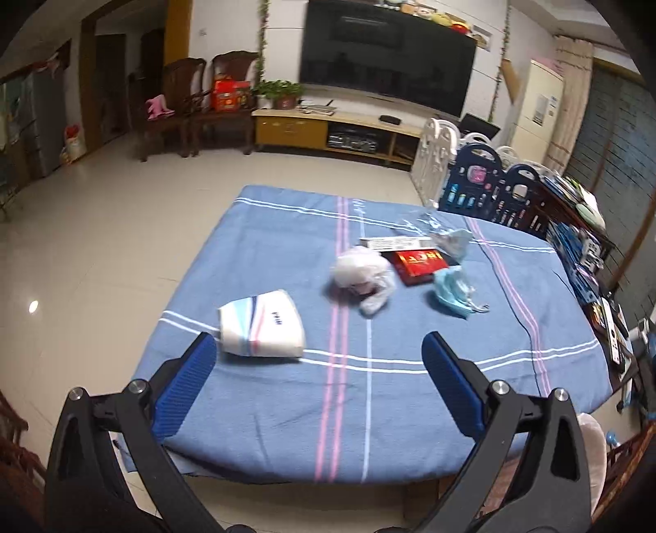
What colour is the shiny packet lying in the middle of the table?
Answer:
Red
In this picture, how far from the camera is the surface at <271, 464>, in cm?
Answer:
17.5 centimetres, roughly.
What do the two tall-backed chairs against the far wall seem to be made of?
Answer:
They seem to be made of dark wood.
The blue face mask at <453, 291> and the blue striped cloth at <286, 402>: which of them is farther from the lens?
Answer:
the blue face mask
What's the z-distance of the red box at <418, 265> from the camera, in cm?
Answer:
Roughly 37.7 centimetres from the viewpoint.
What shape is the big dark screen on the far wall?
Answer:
Rectangular
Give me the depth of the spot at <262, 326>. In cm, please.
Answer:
I'd say 25.0 centimetres.
